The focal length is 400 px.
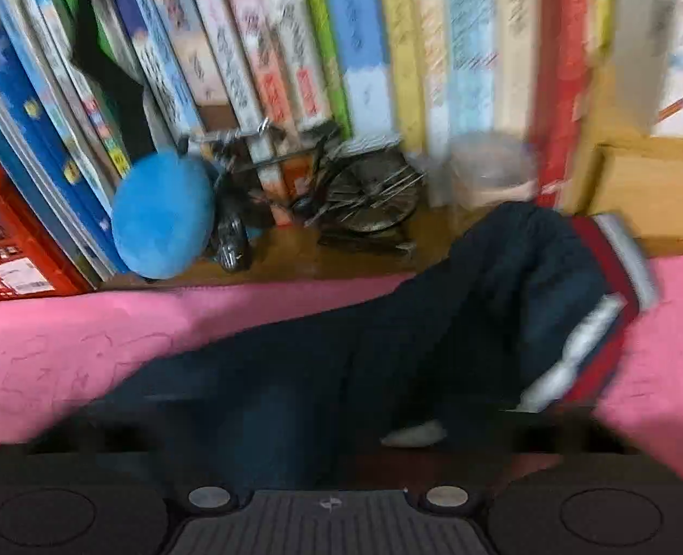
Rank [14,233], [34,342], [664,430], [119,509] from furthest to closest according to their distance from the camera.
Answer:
[34,342] > [14,233] > [664,430] > [119,509]

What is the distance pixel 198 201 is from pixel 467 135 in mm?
164

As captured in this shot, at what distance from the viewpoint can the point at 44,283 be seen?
0.275m

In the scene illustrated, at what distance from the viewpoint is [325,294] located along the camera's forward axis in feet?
0.884

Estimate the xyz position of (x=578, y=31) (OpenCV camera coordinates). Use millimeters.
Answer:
(118, -122, 148)

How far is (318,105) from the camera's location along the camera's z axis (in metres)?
0.220

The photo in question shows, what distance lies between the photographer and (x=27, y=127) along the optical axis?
7.08 inches

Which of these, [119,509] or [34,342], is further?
[34,342]

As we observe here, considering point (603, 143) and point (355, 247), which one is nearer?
point (603, 143)

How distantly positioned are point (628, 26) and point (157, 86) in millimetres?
268

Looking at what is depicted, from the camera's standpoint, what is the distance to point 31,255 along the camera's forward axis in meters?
0.241

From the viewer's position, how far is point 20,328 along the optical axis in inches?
11.79

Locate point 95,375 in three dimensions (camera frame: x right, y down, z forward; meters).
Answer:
(-0.182, 0.073, 0.256)

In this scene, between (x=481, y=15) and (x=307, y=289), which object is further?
(x=307, y=289)

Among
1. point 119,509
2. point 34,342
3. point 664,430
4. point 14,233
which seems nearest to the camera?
point 119,509

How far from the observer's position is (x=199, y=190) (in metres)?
0.220

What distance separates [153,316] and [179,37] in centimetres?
19.6

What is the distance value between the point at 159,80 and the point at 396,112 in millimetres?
140

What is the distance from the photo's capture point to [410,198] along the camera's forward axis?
9.98 inches

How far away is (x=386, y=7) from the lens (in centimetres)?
17.9

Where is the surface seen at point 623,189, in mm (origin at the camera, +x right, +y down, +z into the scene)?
(168, -52, 195)

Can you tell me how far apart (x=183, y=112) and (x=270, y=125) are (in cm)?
5.2

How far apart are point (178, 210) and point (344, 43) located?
0.131 meters
